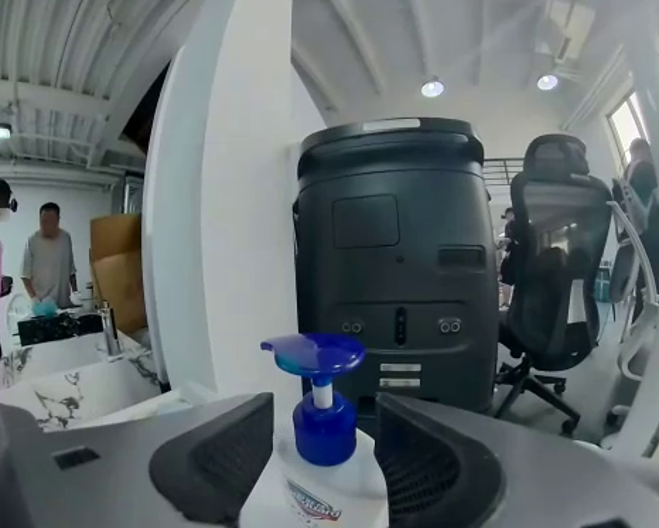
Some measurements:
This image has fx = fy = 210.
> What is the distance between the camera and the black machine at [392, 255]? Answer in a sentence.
As far as I can tell, the black machine at [392, 255] is 47.8 cm from the camera.
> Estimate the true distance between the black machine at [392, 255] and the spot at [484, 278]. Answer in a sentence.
The actual distance between the black machine at [392, 255] and the spot at [484, 278] is close to 22.9 cm.
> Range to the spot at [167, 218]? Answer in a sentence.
The spot at [167, 218] lies at roughly 33.8 cm from the camera.
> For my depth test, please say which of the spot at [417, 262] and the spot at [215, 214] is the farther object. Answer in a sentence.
Checking the spot at [417, 262] against the spot at [215, 214], the farther from the camera turns out to be the spot at [417, 262].
